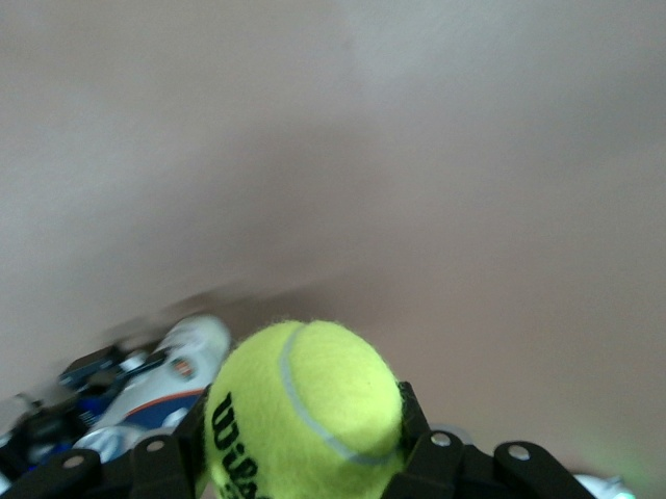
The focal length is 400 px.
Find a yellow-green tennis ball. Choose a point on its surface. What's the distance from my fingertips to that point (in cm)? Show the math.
Where the fingertips would meet: pixel (308, 397), depth ≈ 16.4 cm
Yellow-green tennis ball: pixel (304, 405), depth ≈ 11.2 cm
Forward = object depth − fingertip depth = 11.2 − 16.4 = -5.2 cm
Right of the fingertips ≈ 0.2 cm
Down from the fingertips ≈ -1.7 cm
Straight-line distance = √(forward² + right² + down²) = √((-5.2)² + 0.2² + (-1.7)²) = 5.5 cm
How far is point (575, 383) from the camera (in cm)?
54.5
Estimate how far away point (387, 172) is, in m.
0.44
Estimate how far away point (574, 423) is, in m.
0.57
